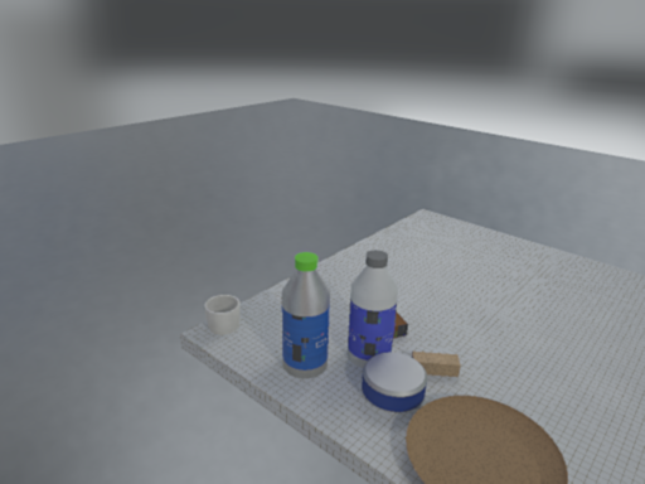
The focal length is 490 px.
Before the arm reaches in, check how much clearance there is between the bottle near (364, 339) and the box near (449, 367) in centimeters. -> ~3 centimeters
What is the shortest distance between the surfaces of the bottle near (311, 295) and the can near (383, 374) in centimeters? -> ~6 centimeters
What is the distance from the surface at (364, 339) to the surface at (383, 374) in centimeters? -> ~6 centimeters
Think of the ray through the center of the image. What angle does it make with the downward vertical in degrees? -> ~64°
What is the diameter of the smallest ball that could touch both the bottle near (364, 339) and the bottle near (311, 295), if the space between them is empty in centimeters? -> ~3 centimeters
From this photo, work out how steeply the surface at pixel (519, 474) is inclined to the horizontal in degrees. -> ~0°
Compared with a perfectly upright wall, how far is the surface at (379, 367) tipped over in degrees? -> ~90°
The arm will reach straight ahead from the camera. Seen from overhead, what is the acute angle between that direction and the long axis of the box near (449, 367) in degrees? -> ~86°
